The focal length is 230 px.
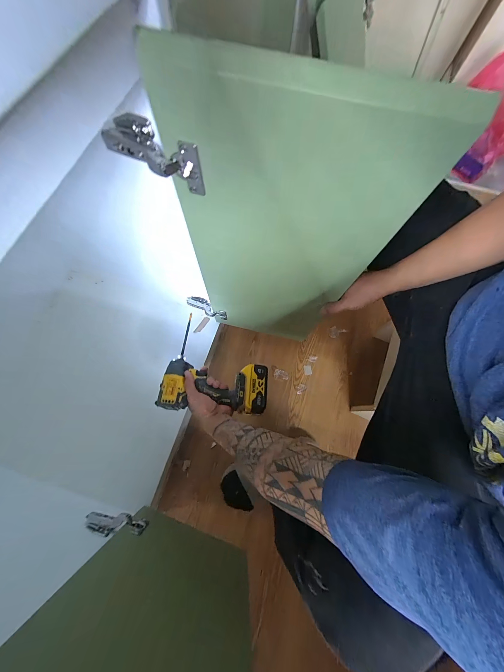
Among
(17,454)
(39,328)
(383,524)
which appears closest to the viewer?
(383,524)

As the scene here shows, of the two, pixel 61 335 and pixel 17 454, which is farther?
pixel 61 335

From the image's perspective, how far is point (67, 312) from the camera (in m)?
0.734

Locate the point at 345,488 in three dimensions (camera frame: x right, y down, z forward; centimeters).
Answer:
(9.6, 15.6, 23.9)

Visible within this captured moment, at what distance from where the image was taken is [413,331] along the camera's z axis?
16.08 inches

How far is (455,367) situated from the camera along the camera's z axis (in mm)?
319

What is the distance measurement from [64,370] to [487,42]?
6.817 ft

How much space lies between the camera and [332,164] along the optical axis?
232 mm

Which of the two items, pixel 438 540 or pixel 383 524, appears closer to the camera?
pixel 438 540

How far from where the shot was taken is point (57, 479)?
532 mm

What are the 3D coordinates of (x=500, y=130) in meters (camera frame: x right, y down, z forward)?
(1.113, -0.924, 1.053)

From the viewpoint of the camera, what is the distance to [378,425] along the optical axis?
383 millimetres

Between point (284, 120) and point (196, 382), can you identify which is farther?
point (196, 382)

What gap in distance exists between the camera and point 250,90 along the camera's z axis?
0.192 meters

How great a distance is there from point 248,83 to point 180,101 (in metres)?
0.067

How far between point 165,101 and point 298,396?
28.98 inches

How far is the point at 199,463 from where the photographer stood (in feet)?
2.395

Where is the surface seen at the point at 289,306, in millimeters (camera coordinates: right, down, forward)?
(85, -68, 538)

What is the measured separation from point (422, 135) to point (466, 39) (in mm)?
2009

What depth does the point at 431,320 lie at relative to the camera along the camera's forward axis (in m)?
0.393

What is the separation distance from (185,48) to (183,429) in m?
0.736

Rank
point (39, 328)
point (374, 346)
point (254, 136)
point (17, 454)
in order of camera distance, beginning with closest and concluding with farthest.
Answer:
1. point (254, 136)
2. point (17, 454)
3. point (39, 328)
4. point (374, 346)

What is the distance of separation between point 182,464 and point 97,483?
220 millimetres
